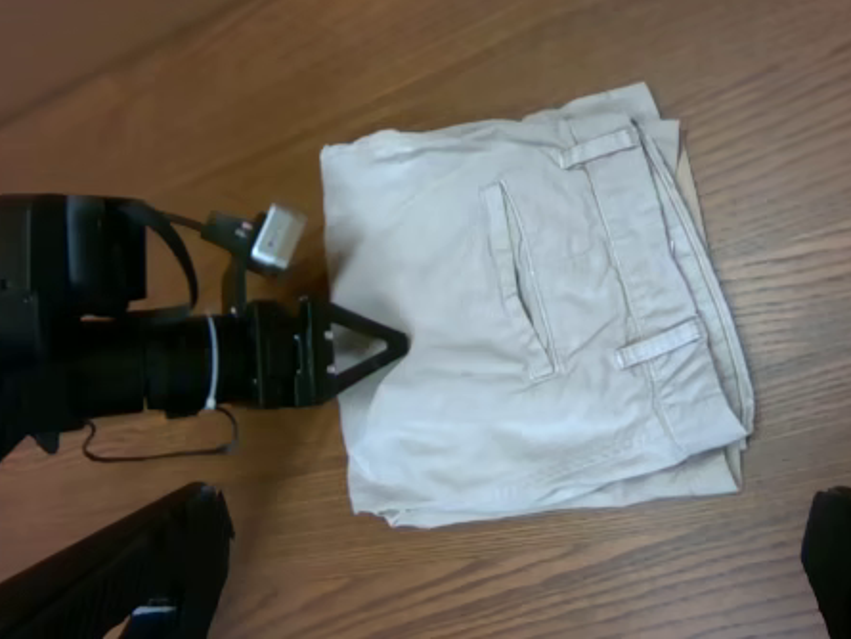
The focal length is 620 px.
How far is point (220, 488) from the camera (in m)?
0.522
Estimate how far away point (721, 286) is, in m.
0.407
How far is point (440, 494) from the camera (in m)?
0.412
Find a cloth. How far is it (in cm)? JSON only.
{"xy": [563, 400], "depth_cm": 38.9}
